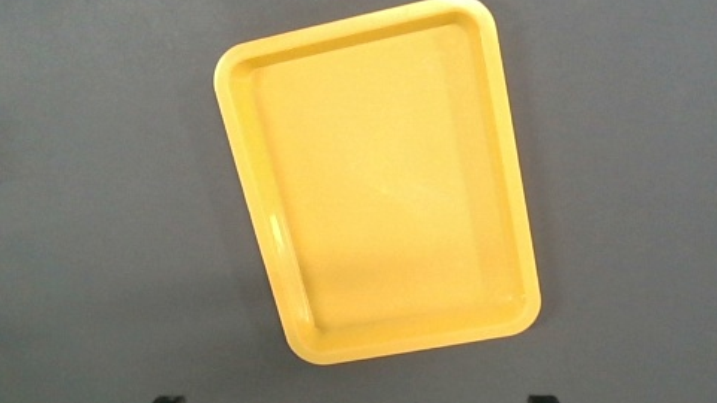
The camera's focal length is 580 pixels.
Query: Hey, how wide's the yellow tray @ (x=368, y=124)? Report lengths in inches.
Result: 10.4 in
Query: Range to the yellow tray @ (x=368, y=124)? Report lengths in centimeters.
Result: 56.7 cm
